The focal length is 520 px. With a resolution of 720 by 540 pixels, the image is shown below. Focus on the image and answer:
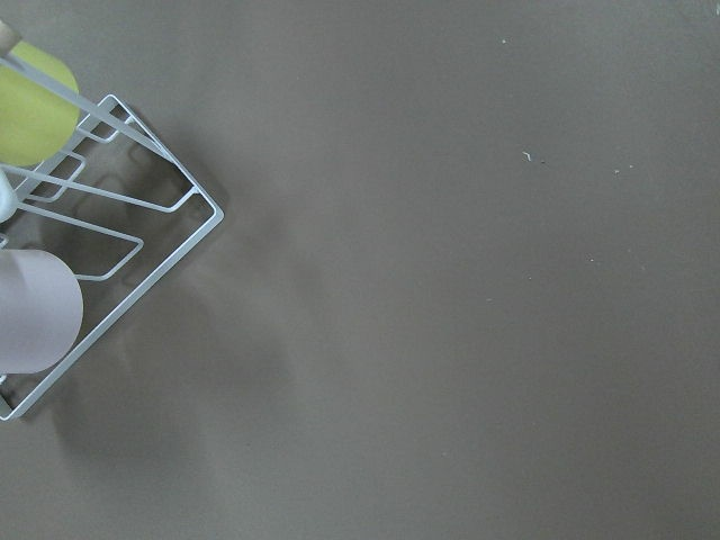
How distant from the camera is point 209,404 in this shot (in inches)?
15.17

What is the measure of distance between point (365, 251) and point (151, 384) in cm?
18.9

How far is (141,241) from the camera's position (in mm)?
387

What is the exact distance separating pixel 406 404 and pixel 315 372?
0.225ft

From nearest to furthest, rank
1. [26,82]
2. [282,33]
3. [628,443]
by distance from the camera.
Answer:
[26,82] → [628,443] → [282,33]

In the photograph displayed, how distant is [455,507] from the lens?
0.36 metres

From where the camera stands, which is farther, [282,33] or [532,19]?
[282,33]

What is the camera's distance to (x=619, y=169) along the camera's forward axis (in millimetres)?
361

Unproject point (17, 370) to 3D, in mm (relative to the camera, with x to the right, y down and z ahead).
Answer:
(-196, 56, 298)

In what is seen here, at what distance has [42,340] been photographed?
292mm

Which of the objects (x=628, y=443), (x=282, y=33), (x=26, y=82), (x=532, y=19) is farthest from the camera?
(x=282, y=33)

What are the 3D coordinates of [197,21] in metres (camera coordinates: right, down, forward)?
(-0.130, -0.200, 0.415)

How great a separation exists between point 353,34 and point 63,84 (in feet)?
0.67

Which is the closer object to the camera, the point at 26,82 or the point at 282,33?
the point at 26,82

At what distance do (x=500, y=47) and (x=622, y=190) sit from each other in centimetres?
13.5

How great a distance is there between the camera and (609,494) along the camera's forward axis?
34.4cm

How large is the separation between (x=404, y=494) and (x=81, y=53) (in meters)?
0.43

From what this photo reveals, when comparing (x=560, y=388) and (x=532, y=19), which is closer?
(x=560, y=388)

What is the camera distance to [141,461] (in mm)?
389

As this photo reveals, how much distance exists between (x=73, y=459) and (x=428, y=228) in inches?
12.52

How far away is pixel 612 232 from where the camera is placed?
0.36 m

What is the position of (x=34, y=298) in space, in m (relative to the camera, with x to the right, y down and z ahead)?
(-0.177, 0.014, 0.284)

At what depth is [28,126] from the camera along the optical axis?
30.5cm
